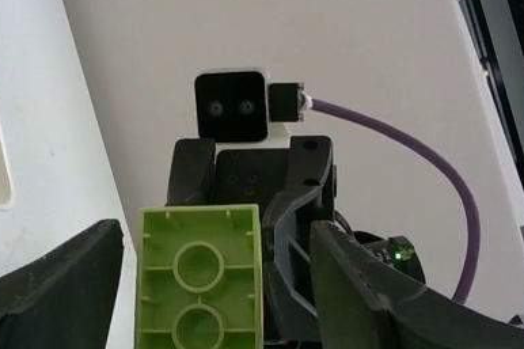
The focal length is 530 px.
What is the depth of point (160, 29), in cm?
78.8
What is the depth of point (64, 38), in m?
0.72
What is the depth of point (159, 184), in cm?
79.6
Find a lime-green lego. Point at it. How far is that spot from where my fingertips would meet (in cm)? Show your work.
Where the fingertips would meet: at (222, 229), depth: about 14.9 cm
Lime-green lego: at (200, 348), depth: about 12.7 cm
Forward = object depth - fingertip depth = 12.7 - 14.9 = -2.2 cm
Right of the fingertips: about -0.4 cm
Down from the fingertips: about 2.6 cm
Distance = sqrt(forward^2 + right^2 + down^2) = sqrt((-2.2)^2 + (-0.4)^2 + 2.6^2) = 3.4 cm
